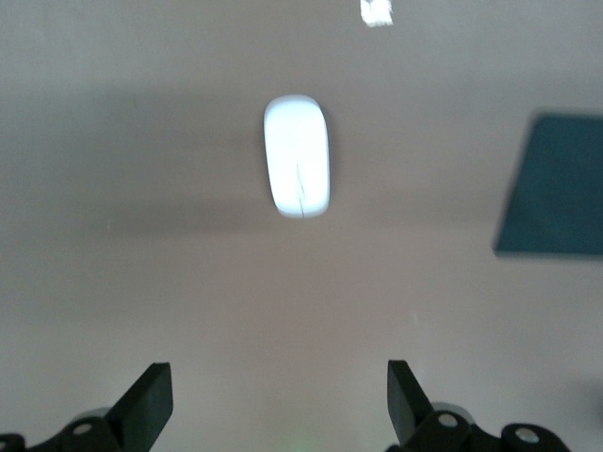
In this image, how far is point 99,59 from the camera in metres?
0.325

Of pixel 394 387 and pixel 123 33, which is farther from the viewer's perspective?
pixel 123 33

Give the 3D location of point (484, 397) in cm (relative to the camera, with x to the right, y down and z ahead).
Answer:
(26.3, 24.5, 52.8)

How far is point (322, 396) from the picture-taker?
0.520m

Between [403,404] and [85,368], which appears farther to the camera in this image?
[85,368]

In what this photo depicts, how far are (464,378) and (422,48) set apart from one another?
1.413 feet

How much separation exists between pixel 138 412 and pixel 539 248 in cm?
44.4

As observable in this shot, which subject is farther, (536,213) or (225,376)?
(225,376)

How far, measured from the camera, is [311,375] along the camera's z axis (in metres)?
0.500

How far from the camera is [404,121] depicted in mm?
354

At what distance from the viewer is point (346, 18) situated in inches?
12.38

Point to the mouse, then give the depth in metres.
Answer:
[297,157], 0.359 metres

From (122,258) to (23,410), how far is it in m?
0.316

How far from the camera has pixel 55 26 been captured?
12.32 inches

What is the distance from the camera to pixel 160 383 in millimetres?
139

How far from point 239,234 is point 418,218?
0.197 meters

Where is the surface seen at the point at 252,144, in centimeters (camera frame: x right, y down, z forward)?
(-5.1, -8.5, 36.1)

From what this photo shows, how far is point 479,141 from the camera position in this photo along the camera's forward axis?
0.364 metres
